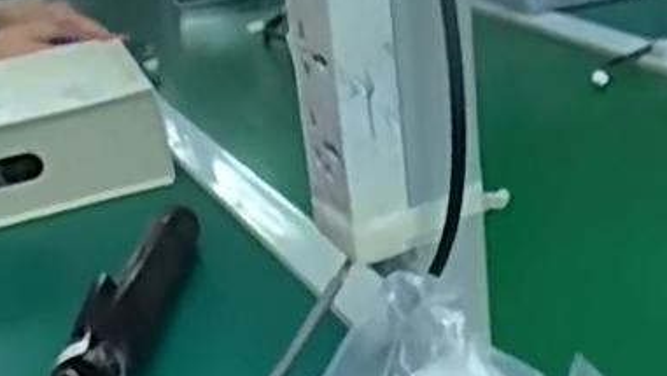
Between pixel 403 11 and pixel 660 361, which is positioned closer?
pixel 403 11

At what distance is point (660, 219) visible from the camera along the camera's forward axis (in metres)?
1.169

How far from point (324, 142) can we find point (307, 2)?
0.223ft

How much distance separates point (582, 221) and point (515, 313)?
14.7cm

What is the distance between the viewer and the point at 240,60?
5.096 ft

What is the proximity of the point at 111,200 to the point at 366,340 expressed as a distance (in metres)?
0.428

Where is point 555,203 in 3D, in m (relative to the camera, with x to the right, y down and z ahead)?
(0.260, 0.019, 1.220)

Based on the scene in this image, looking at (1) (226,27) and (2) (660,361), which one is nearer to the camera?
(2) (660,361)

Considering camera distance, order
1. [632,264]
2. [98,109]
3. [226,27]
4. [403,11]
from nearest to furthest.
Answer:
[403,11] < [98,109] < [632,264] < [226,27]

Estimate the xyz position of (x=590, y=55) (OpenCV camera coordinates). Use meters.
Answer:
(0.287, -0.148, 1.161)

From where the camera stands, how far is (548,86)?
3.944ft

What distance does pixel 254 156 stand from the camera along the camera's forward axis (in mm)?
1308

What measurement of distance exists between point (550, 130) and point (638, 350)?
282mm

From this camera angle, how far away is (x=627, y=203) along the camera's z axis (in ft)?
3.918

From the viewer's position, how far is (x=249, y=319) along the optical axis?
0.820m

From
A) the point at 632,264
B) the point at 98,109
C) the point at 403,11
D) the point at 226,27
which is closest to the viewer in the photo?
the point at 403,11

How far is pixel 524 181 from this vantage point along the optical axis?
125.9 centimetres

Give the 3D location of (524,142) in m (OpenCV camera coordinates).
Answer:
(0.230, -0.055, 1.258)

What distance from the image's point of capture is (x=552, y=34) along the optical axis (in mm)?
1155

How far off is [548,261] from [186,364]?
548 millimetres

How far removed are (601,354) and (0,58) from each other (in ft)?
2.455

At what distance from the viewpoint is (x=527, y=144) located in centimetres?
125.8

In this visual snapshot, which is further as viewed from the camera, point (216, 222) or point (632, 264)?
point (632, 264)
